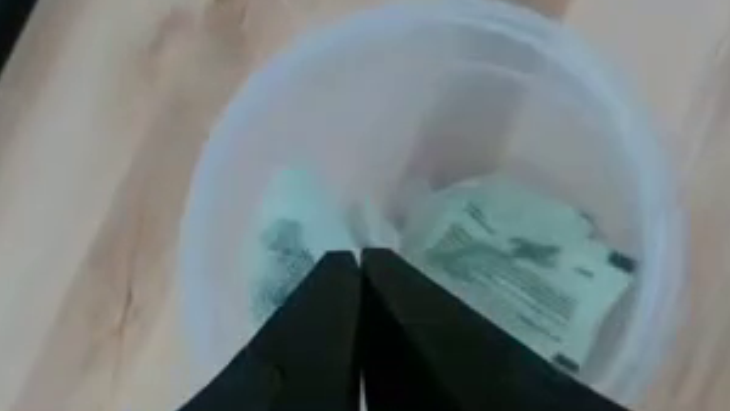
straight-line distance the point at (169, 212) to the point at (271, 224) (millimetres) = 103
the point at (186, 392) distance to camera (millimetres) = 272
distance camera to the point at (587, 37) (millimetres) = 243
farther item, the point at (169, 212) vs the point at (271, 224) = point at (169, 212)
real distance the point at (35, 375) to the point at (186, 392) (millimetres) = 71
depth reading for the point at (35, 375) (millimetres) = 299
